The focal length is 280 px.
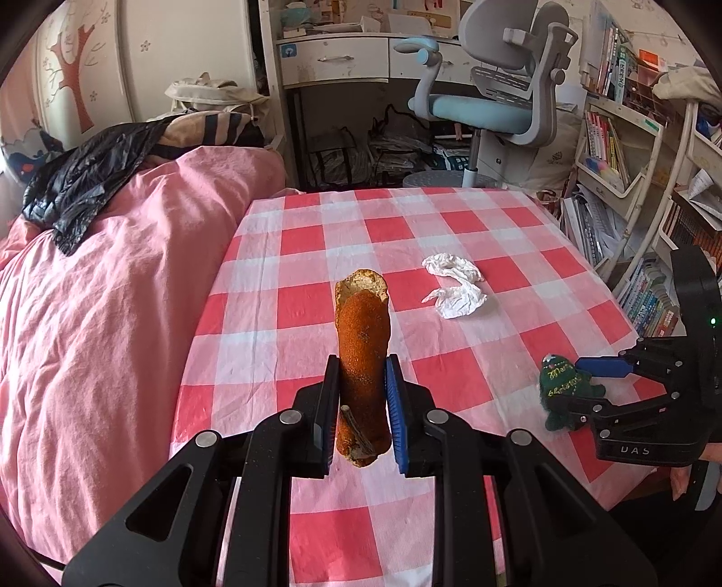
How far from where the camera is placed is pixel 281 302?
27.2 centimetres

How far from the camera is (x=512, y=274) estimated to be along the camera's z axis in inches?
11.37

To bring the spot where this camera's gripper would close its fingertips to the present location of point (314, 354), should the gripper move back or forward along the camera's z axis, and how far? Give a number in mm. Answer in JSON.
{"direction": "forward", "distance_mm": 99}

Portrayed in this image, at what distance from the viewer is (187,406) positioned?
0.187m

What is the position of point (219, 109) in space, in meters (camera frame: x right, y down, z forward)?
(-0.448, -0.593, 0.667)

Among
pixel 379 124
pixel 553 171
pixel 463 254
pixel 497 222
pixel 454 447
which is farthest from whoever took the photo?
pixel 379 124

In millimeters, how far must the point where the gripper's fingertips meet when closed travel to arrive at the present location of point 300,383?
99

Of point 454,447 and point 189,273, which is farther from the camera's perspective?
point 189,273

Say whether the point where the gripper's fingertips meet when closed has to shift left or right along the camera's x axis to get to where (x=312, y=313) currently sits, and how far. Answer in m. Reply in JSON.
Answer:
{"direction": "left", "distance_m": 0.044}

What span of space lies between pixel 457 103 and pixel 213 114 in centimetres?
62.1

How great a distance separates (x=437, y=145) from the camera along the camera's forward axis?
1311 millimetres

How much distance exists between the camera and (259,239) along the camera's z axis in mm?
346

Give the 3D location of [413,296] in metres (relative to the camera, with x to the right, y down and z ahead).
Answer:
(0.054, 0.003, 0.273)

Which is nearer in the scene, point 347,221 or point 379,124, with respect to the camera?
point 347,221

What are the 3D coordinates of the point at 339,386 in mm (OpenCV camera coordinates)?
(-8, 38, 110)

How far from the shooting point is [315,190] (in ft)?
4.320

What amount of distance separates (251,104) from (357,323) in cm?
92.2

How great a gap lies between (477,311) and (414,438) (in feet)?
0.688

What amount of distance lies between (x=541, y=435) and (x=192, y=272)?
0.381 m

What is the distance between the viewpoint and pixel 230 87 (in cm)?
63.0

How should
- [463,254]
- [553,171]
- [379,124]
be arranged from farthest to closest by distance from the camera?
1. [379,124]
2. [553,171]
3. [463,254]

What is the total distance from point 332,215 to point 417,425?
341 mm

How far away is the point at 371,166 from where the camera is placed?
130.2cm

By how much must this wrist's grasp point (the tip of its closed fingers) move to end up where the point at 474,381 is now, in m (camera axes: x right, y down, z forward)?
(0.094, 0.037, 0.074)

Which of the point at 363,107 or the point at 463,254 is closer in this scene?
the point at 463,254

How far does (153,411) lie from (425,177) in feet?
3.652

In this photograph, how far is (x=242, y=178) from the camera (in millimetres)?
438
